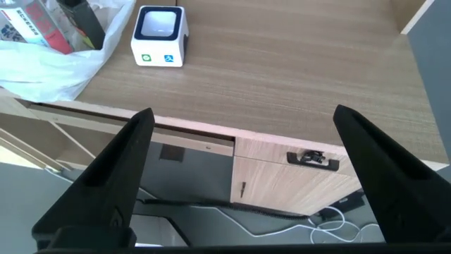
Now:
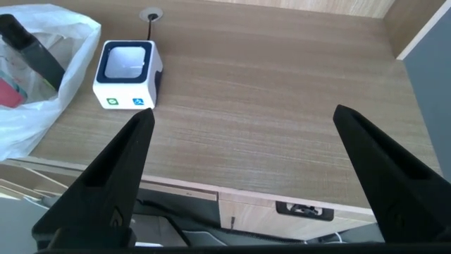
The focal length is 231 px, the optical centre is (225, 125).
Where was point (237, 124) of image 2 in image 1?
[254, 81]
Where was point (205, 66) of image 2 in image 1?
[226, 34]
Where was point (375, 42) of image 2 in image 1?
[381, 19]
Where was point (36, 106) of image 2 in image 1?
[85, 54]
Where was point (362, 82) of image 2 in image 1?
[368, 51]
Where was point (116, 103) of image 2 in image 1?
[149, 59]
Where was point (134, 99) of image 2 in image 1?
[165, 56]
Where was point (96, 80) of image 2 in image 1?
[133, 37]
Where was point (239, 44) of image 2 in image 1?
[256, 17]
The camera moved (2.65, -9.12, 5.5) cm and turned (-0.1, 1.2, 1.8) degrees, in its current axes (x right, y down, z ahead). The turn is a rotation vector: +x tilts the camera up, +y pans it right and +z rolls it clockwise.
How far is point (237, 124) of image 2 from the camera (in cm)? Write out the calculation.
In image 1: (254, 81)
Lens distortion: small
With the camera's turn undone = (254, 81) rotated by (0.1, -1.2, -1.8) degrees = (248, 80)
Parallax in y = 80 - 124 = -44 px
Pixels from centre = 80 - 125 = -45 px
Depth = (focal length * move down - pixels from centre * move ahead) / parallax = (231 * (-9.12) - (-45) * 5.5) / (-44) = (-2106.72 - (-247.5)) / (-44) = -1859.22 / (-44) = 42.3 cm
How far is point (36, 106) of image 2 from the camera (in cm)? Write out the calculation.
In image 1: (85, 54)
Lens distortion: small
With the camera's turn undone = (85, 54) rotated by (0.1, -1.2, -1.8) degrees = (76, 57)
Parallax in y = 57 - 106 = -49 px
Pixels from centre = 57 - 125 = -68 px
Depth = (focal length * move down - pixels from centre * move ahead) / parallax = (231 * (-9.12) - (-68) * 5.5) / (-49) = (-2106.72 - (-374)) / (-49) = -1732.72 / (-49) = 35.4 cm
